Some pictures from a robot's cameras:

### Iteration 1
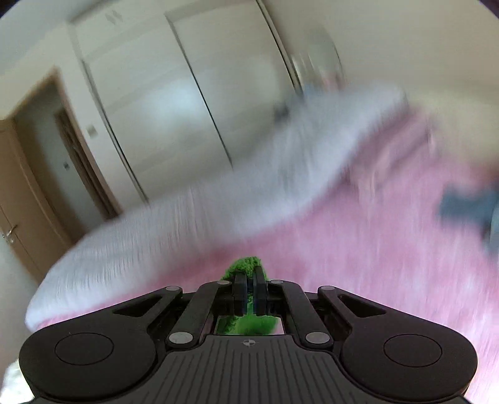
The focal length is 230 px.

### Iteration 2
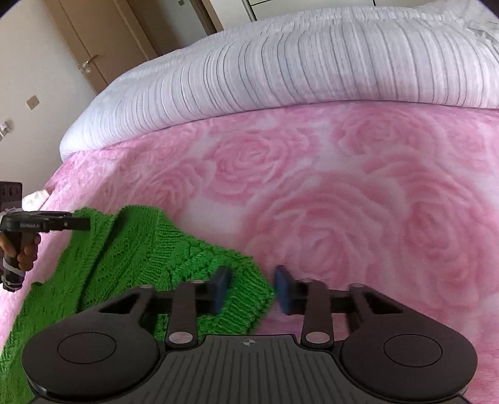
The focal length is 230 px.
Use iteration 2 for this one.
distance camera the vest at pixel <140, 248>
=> 22.3 cm
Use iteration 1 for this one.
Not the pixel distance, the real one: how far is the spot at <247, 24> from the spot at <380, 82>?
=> 173.7 cm

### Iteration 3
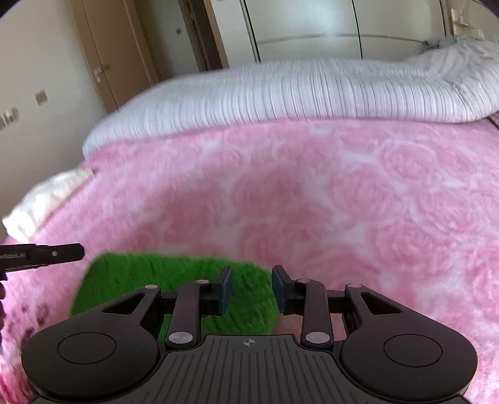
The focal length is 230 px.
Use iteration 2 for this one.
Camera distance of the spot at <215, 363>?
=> 4.7 cm

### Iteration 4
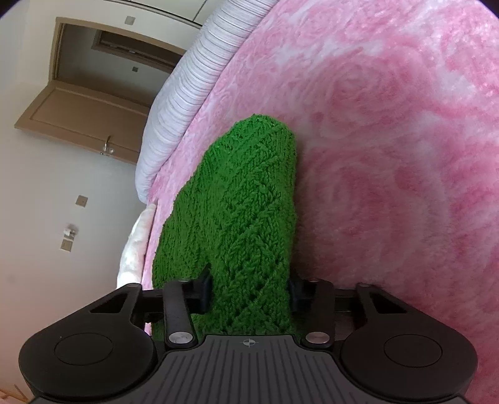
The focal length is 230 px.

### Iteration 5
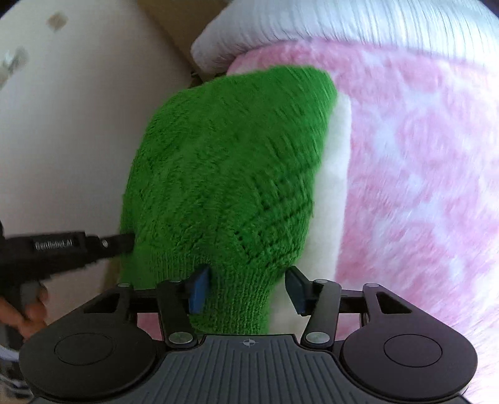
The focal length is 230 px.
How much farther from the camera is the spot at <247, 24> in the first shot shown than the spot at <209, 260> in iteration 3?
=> 145.2 cm
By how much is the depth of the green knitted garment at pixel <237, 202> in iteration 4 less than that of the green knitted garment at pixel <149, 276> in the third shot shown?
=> 7.1 cm
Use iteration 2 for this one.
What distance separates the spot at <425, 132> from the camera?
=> 18.9 cm
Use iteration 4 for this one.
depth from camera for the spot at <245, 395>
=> 3.8 cm
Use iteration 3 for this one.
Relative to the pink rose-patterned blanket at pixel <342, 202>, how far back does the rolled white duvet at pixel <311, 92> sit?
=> 19.7 cm
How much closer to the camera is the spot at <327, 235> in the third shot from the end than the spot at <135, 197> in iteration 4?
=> 169.1 cm
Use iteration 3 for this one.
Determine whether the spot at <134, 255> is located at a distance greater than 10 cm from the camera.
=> yes
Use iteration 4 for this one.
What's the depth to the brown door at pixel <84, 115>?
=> 165.2 cm
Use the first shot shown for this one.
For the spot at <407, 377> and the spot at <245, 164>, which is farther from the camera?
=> the spot at <245, 164>
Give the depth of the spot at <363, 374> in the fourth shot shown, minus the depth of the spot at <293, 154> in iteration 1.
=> -83.3 cm
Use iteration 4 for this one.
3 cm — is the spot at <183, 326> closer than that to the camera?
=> no
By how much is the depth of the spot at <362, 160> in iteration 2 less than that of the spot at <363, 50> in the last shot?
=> 11.9 cm
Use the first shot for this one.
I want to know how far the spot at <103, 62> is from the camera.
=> 156.3 cm
